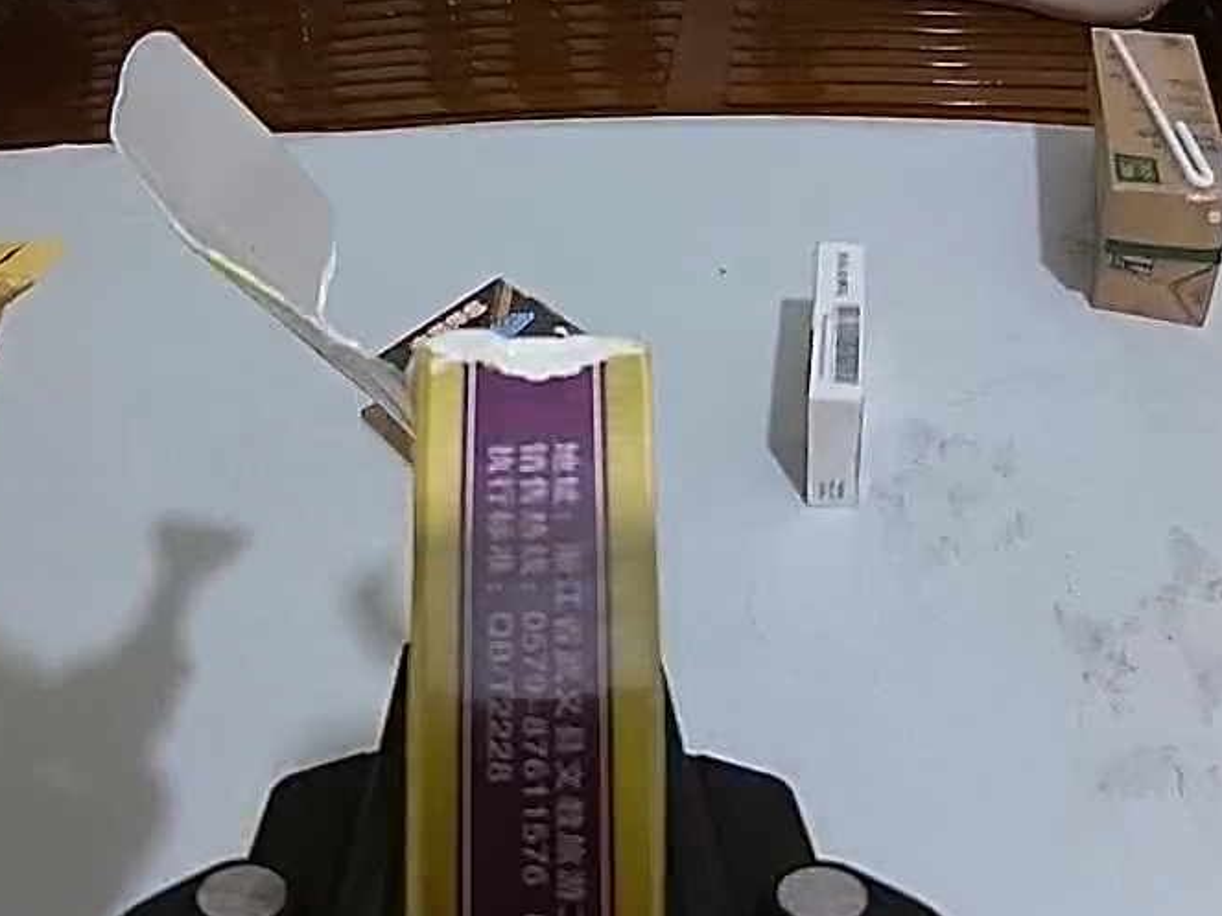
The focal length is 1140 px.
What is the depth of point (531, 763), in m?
0.08
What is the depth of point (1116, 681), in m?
0.34
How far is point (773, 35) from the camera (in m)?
1.09
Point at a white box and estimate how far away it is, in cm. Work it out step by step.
Pixel: (835, 277)
Opposite edges: (832, 506), (839, 244)
Apparent size = √((839 - 832)² + (506 - 244)²) = 262 px
Physical size ≈ 9.9 cm
Depth = focal length × physical size / apparent size = 1140 × 9.9 / 262 = 43.1 cm
